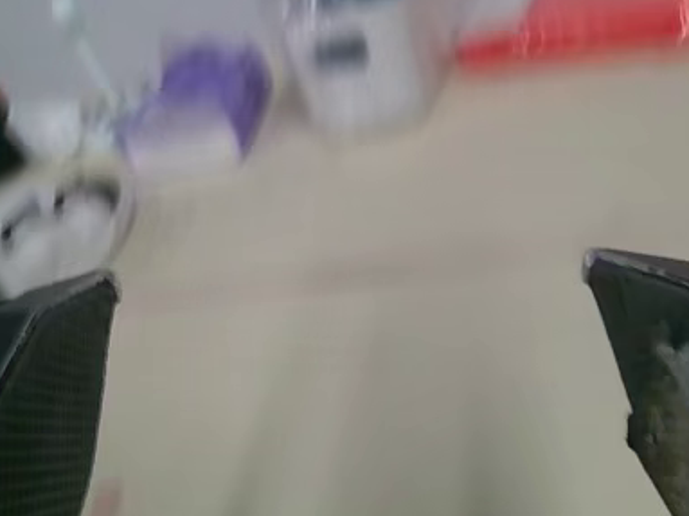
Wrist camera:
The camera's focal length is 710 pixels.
(1) the spot at pixel [49, 261] vs the spot at pixel [58, 504], which is further away
Solution: spot at pixel [49, 261]
(2) How far away from the viewer does the spot at pixel [81, 337] sit? (Unit: centimeters) Roughly is fine. Digits only.
Solution: 9
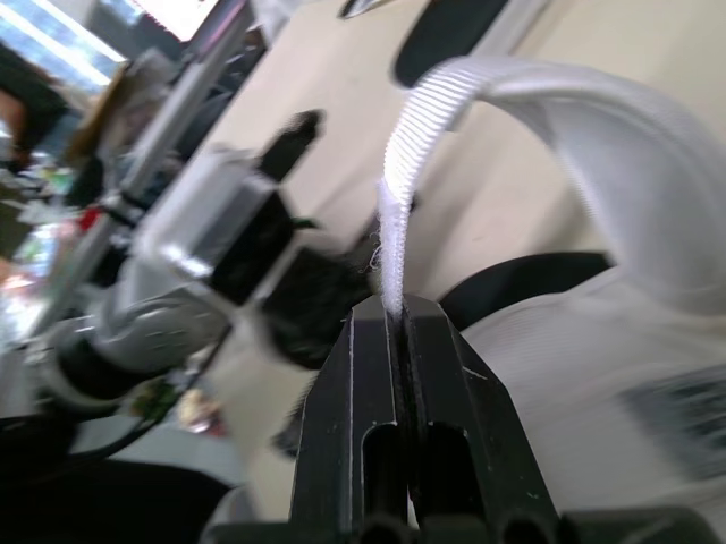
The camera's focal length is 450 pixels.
(3) the spot at pixel [636, 410] vs the spot at pixel [496, 232], which is further away
Solution: spot at pixel [496, 232]
(4) How far away from the viewer does the spot at pixel [643, 210] sit? (Unit: centimeters) Roughly is fine. Digits only.
Solution: 11
